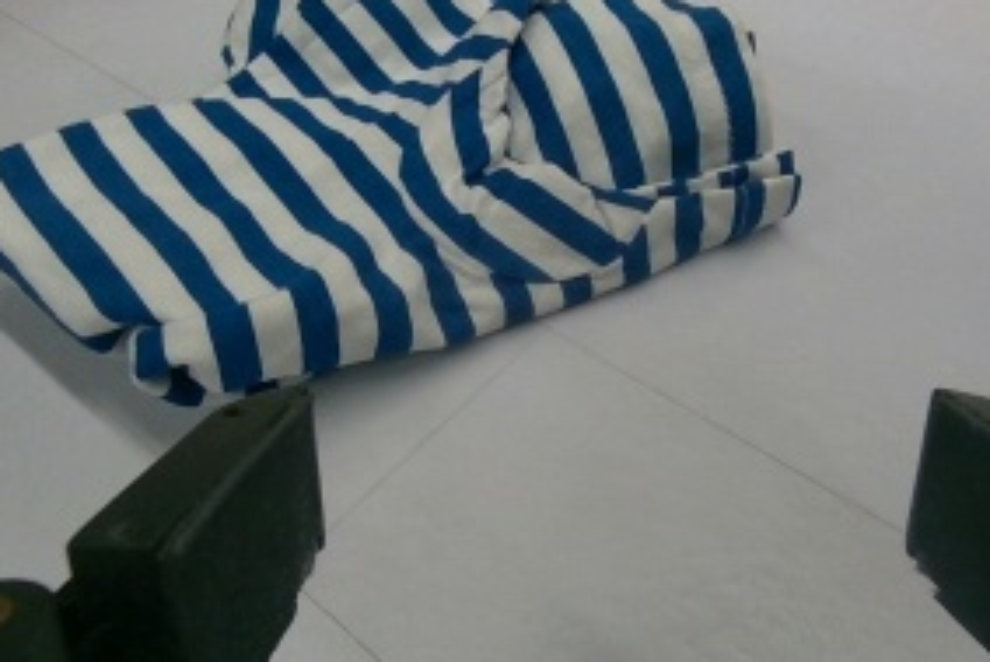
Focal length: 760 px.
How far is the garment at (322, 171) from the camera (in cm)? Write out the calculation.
True size ~ 20.3 cm
Opposite edges: (16, 276), (741, 28)
Size in the image = sqrt((741 - 16)**2 + (276 - 28)**2) = 766 px
Depth = focal length * true size / size in the image = 760 * 20.3 / 766 = 20.1 cm
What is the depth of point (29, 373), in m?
0.203
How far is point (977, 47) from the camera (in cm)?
30.1
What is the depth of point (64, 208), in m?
0.193
